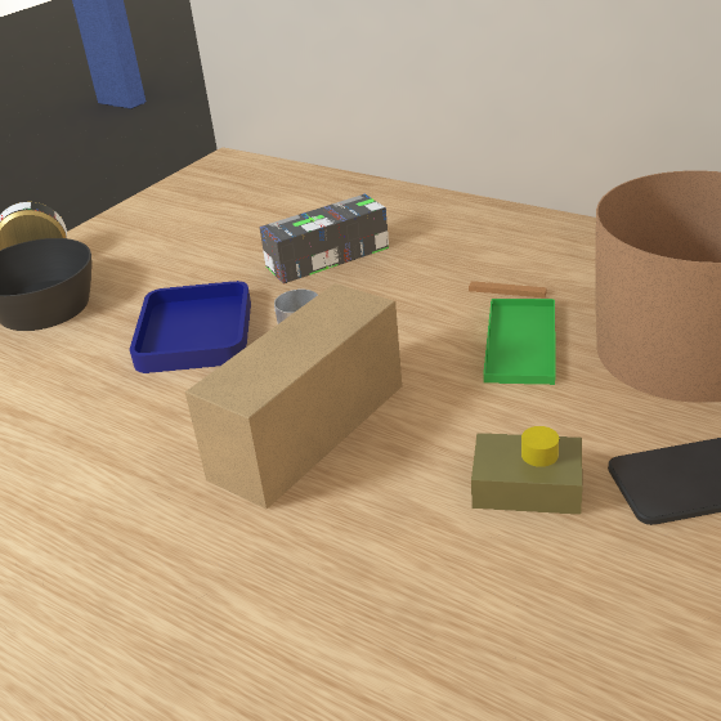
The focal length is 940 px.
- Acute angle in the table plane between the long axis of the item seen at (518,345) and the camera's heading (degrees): 13
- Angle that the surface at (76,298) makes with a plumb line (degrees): 18
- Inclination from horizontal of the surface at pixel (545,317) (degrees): 0
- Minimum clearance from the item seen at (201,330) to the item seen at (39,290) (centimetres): 7.2
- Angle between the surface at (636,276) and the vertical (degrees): 2
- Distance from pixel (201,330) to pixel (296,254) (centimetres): 14.9
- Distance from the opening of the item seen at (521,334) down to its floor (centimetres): 0.8
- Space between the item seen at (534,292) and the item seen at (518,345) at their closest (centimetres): 1.8
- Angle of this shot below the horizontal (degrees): 34
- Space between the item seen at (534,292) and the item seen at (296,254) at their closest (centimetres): 13.9
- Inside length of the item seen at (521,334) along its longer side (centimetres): 13.8
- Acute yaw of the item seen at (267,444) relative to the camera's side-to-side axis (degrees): 53
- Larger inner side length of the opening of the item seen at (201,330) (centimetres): 12.8
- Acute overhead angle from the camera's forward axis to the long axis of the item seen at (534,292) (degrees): 68
